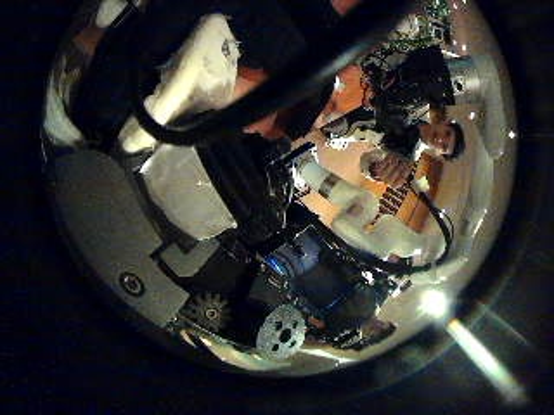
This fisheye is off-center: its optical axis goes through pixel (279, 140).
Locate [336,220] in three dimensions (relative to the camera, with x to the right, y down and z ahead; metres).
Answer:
(0.173, 0.242, 0.334)

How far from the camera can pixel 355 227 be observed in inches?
11.27

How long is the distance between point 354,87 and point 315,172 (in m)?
0.372

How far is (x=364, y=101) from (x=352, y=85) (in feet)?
0.519

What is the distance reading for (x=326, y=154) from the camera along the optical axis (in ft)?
6.344

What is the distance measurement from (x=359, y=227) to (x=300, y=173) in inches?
11.29

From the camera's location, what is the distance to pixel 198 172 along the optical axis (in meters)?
0.256

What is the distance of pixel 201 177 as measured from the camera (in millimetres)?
265

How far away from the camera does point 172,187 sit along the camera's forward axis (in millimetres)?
229

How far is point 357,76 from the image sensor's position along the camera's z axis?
0.454m

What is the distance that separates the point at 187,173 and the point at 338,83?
50.6 centimetres

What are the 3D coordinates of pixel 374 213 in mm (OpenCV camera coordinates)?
(282, 217, 296)

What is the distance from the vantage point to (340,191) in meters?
0.383

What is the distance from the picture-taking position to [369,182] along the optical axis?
13.459 feet

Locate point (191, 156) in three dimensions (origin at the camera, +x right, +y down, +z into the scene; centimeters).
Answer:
(-18.1, 3.4, 23.7)

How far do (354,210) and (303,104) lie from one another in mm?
341

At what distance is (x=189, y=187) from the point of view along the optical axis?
254mm

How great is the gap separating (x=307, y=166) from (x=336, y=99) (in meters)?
0.272
